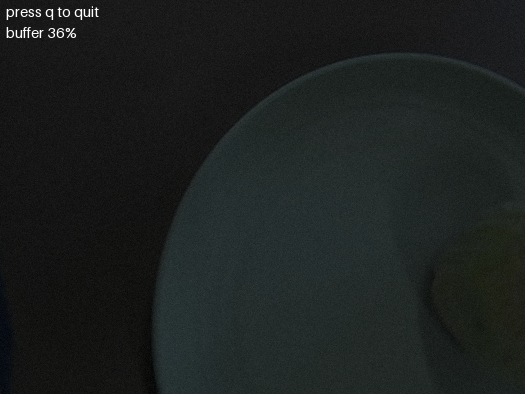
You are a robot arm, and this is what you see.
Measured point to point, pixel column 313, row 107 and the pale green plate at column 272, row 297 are 8.5 cm apart.
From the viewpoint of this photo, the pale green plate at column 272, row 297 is 29.5 cm away.
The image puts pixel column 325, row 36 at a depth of 32.2 cm.
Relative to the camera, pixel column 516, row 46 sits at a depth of 34.8 cm.
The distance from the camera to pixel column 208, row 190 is 27.7 cm.
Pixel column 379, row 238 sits 31.1 cm from the camera.
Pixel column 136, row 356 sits 28.3 cm from the camera.
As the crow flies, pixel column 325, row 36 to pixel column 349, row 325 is 13.5 cm.
